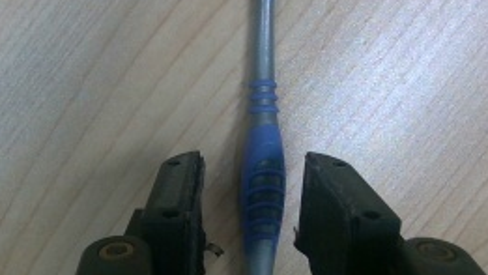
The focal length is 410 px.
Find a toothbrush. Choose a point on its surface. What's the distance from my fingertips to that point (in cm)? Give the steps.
Where the fingertips would meet: at (251, 181), depth: about 11.2 cm
Toothbrush: at (262, 174), depth: about 11.2 cm
Forward = object depth - fingertip depth = 11.2 - 11.2 = 0.0 cm
Right of the fingertips: about 0.3 cm
Down from the fingertips: about -0.2 cm
Distance = sqrt(forward^2 + right^2 + down^2) = sqrt(0.0^2 + 0.3^2 + (-0.2)^2) = 0.4 cm
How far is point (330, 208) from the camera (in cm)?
8.3
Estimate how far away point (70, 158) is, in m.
0.122
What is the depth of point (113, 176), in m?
0.123
